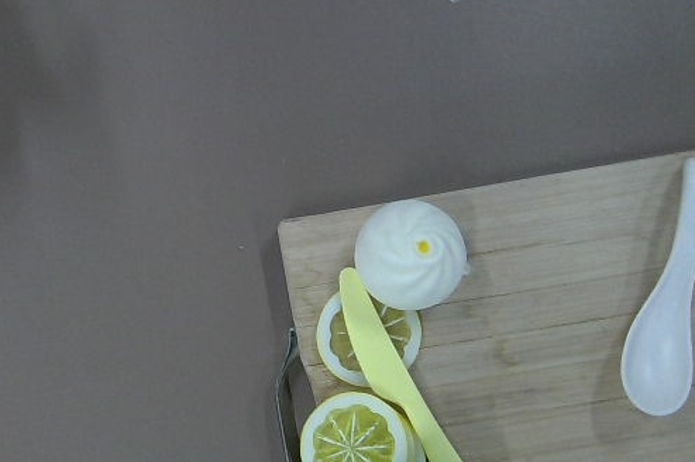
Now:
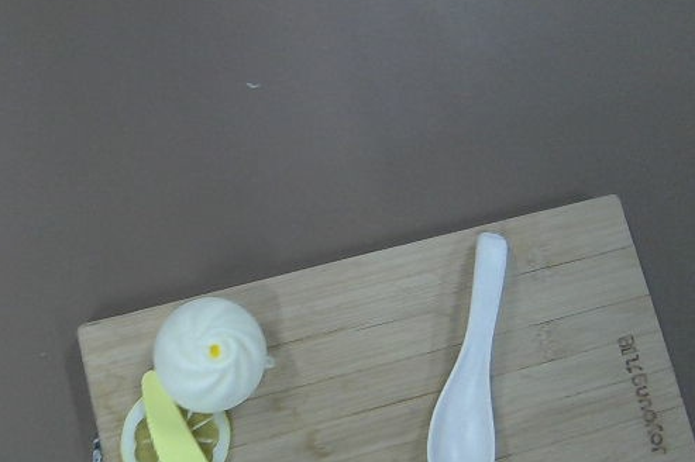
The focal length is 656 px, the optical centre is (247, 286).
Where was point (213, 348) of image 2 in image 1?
[422, 244]
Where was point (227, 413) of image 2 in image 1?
[419, 314]
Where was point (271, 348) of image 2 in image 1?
[468, 255]
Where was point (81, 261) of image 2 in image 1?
[282, 164]
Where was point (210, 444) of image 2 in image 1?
[402, 342]
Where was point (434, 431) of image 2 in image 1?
[627, 350]
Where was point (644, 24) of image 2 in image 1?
out of view
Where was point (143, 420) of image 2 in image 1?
[339, 313]
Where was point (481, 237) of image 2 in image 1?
[688, 162]
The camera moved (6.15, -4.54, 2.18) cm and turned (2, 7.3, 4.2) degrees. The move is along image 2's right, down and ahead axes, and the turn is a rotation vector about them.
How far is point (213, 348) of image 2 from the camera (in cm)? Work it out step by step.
Same point in image 1: (422, 244)
Lens distortion: small
Without the rotation = (422, 244) rotated by (-2, -7.3, -4.2) degrees = (332, 258)
Parallax in x = 332 − 213 = 119 px
Pixels from centre = 332 − 247 = 85 px
Depth = (focal length × move right − pixels from centre × move ahead) / parallax = (656 × 6.15 − 85 × 2.18) / 119 = (4034.4 − 185.3) / 119 = 3849.1 / 119 = 32.3 cm
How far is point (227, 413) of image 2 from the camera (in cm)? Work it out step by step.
Same point in image 1: (419, 314)
Lens distortion: small
Without the rotation = (419, 314) rotated by (-2, -7.3, -4.2) degrees = (335, 327)
Parallax in x = 335 − 227 = 108 px
Pixels from centre = 335 − 247 = 88 px
Depth = (focal length × move right − pixels from centre × move ahead) / parallax = (656 × 6.15 − 88 × 2.18) / 108 = (4034.4 − 191.84) / 108 = 3842.56 / 108 = 35.6 cm
